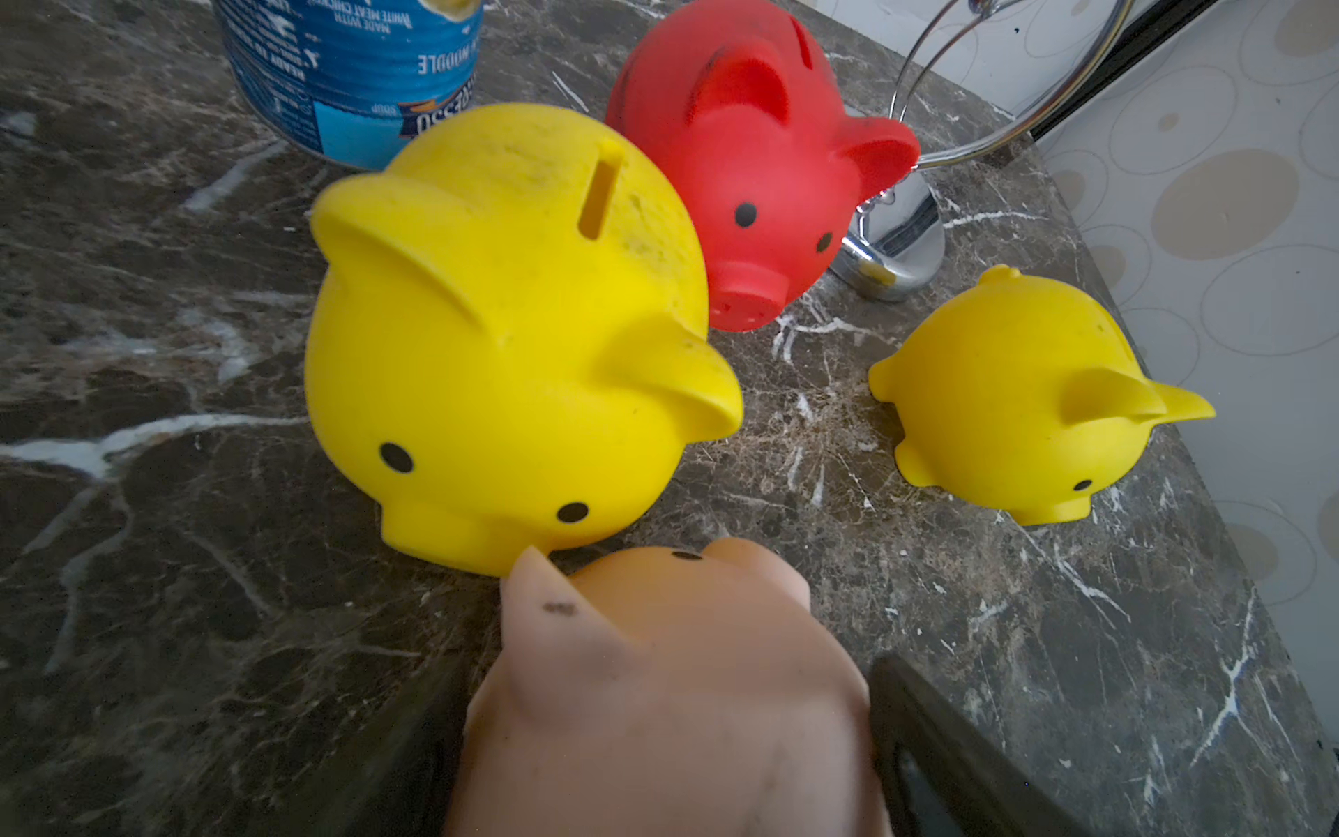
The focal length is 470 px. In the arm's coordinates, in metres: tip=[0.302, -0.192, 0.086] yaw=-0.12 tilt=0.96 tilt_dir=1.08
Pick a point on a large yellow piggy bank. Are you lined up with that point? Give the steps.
Large yellow piggy bank: pixel (518, 379)
Spot straight below the gripper: (664, 682)
Error right in the picture ≈ -0.037 m
Error up in the picture ≈ 0.051 m
Picture right, in the arm's axes = (cos(yaw), sin(yaw)) = (cos(-0.12), sin(-0.12)) = (0.993, -0.120)
Picture up, in the arm's axes = (-sin(yaw), cos(yaw)) = (0.120, 0.993)
Move = error right · picture right + error up · picture up = -0.037 · (0.993, -0.120) + 0.051 · (0.120, 0.993) = (-0.031, 0.055) m
New position = tip + move = (0.302, -0.192) + (-0.031, 0.055) = (0.271, -0.137) m
Length of the move = √((-0.031)² + 0.055²) = 0.063 m
Lined up (within 0.02 m)? 0.063 ≥ 0.02, so no
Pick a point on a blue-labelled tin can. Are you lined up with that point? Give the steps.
Blue-labelled tin can: pixel (351, 74)
Spot straight below the gripper: (664, 682)
Error right in the picture ≈ -0.094 m
Error up in the picture ≈ 0.166 m
Picture right, in the arm's axes = (cos(yaw), sin(yaw)) = (cos(-0.12), sin(-0.12)) = (0.993, -0.120)
Picture up, in the arm's axes = (-sin(yaw), cos(yaw)) = (0.120, 0.993)
Move = error right · picture right + error up · picture up = -0.094 · (0.993, -0.120) + 0.166 · (0.120, 0.993) = (-0.073, 0.176) m
New position = tip + move = (0.302, -0.192) + (-0.073, 0.176) = (0.229, -0.016) m
Length of the move = √((-0.073)² + 0.176²) = 0.191 m
Lined up (within 0.02 m)? 0.191 ≥ 0.02, so no
